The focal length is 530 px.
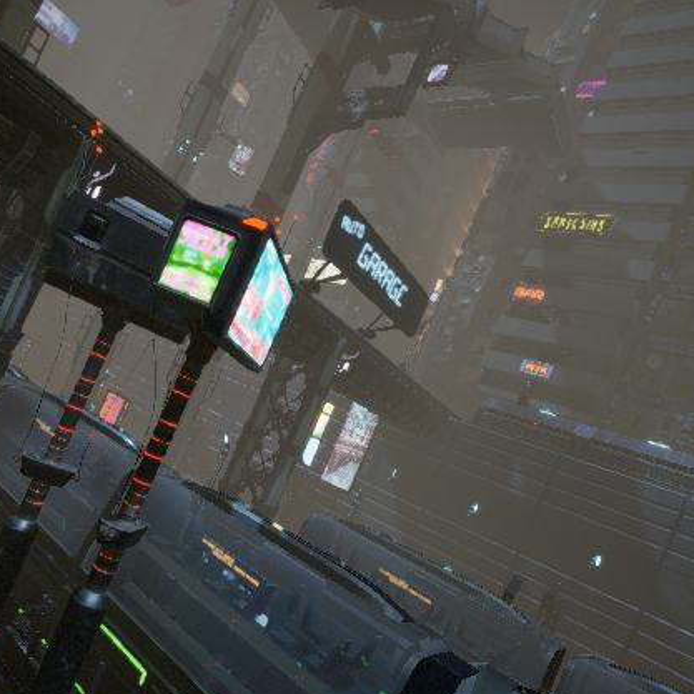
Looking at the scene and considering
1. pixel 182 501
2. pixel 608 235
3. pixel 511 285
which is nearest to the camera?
pixel 182 501

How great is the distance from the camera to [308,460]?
982 inches

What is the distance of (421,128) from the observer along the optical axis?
58.1 metres

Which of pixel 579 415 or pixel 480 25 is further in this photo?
pixel 579 415

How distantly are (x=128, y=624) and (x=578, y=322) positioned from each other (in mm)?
40464

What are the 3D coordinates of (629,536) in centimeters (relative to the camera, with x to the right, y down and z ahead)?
(1400, 971, 2774)

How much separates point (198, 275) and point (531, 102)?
1846 inches

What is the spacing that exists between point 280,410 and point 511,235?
3492cm

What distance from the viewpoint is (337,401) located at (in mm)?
39138

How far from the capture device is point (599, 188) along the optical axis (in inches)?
1835

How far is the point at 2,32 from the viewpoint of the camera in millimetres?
20036

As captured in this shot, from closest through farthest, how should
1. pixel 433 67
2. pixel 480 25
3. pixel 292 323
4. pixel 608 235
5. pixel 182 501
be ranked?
pixel 182 501, pixel 292 323, pixel 433 67, pixel 480 25, pixel 608 235

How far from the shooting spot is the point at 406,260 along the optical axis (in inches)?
2535

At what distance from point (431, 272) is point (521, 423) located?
3912 cm

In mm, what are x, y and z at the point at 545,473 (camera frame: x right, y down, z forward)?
(10862, 7275, 30735)

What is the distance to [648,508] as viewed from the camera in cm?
2790

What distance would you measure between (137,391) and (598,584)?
137 feet

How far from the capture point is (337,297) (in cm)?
6009

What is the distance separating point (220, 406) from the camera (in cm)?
4498

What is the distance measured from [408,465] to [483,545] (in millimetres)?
6775

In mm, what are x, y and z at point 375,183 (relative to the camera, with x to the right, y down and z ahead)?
(2585, -17311, 61617)

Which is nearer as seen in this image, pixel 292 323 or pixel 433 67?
pixel 292 323

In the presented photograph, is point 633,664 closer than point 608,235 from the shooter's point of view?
Yes
